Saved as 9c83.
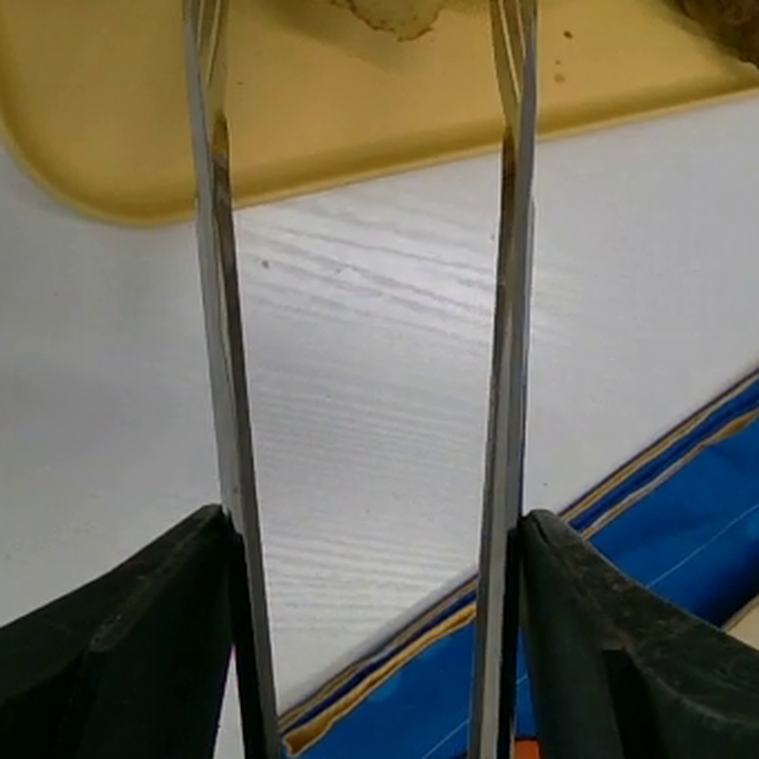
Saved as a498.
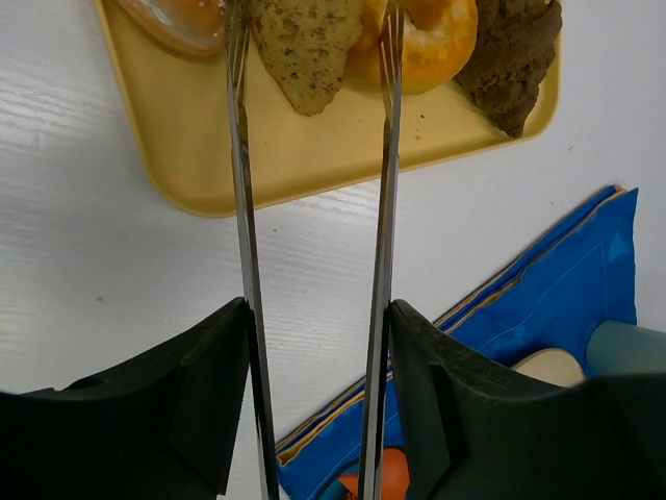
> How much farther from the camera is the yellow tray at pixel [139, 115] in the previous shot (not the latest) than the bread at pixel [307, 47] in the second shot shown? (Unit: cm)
3.2 centimeters
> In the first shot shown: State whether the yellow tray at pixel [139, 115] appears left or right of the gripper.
left
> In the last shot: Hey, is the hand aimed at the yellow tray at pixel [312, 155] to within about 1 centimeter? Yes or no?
no
